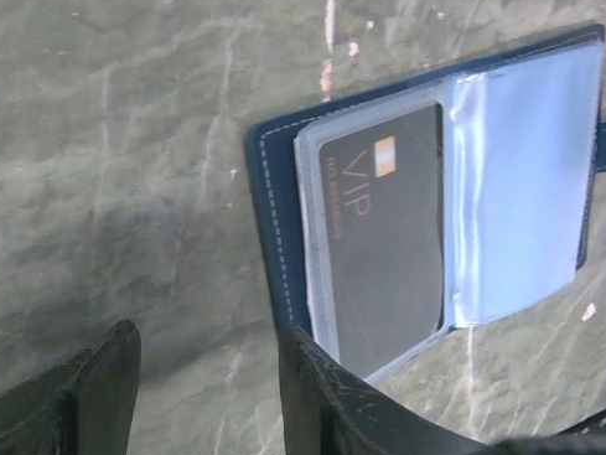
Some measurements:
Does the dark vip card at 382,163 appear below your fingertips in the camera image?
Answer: No.
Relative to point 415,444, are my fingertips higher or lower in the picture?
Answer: Higher.
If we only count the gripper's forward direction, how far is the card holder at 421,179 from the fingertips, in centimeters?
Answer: Approx. 5.3 centimeters.
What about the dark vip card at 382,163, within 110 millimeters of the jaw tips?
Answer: Yes.
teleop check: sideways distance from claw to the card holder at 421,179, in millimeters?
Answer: 69 millimeters right.
